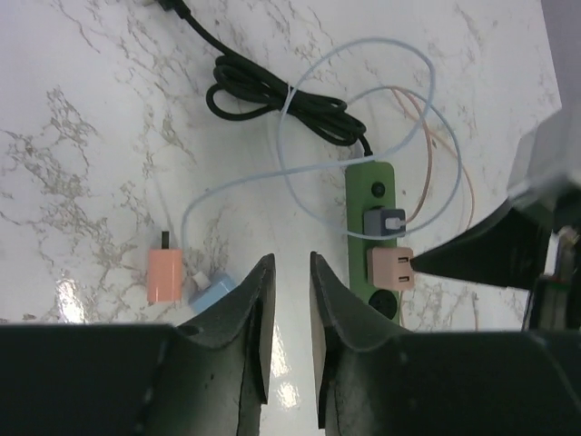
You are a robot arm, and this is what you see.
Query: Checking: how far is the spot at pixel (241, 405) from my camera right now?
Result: 7.6 cm or so.
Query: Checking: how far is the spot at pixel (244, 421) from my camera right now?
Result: 8.1 cm or so.
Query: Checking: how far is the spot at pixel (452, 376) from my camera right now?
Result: 3.2 cm or so.
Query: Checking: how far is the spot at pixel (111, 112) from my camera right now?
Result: 31.1 cm or so.
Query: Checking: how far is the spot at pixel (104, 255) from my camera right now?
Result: 30.6 cm or so.
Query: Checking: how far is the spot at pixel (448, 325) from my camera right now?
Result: 45.2 cm or so.
